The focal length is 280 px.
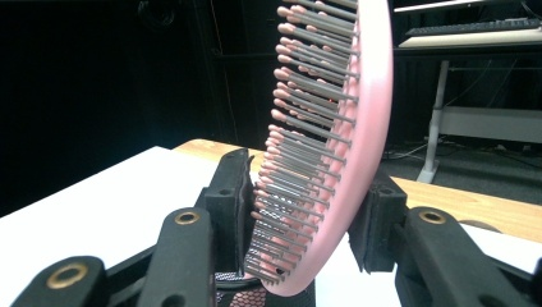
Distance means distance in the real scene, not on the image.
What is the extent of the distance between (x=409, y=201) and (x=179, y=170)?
1.164ft

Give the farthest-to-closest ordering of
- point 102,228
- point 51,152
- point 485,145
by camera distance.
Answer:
1. point 485,145
2. point 51,152
3. point 102,228

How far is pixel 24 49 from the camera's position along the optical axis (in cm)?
91.6

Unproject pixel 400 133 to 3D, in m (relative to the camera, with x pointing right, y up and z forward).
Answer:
(0.806, 0.122, 1.715)

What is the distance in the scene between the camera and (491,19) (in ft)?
3.818

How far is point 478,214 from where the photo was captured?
32.3cm

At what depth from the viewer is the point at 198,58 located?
1.352 m

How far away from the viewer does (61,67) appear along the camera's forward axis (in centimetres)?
100.3

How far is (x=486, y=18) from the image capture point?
1.173 m

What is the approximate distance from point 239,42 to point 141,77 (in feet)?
1.644

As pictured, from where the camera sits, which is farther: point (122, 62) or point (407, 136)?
point (407, 136)

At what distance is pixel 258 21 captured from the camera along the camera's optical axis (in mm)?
1377

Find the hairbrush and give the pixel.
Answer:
(339,128)

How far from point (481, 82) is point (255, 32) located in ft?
3.674

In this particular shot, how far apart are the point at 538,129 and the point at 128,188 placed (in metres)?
1.613

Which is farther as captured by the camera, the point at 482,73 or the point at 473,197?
the point at 482,73

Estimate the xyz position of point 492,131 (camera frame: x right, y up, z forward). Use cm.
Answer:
(106.3, 10.6, 131.8)

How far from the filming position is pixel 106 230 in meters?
0.343
